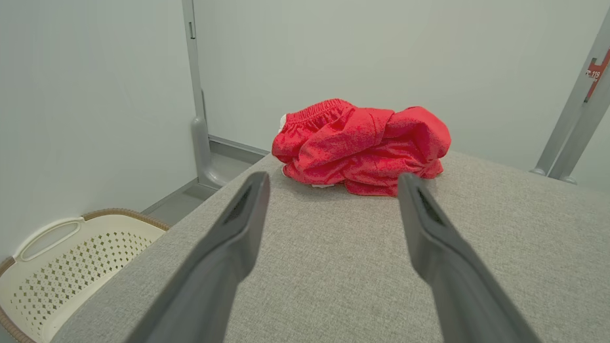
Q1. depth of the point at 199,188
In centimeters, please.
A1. 87

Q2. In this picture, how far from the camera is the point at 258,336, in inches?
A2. 9

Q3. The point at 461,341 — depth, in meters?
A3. 0.06

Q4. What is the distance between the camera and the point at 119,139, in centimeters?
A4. 64

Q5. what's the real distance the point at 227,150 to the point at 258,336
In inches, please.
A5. 36

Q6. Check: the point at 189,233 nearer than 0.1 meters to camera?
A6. No

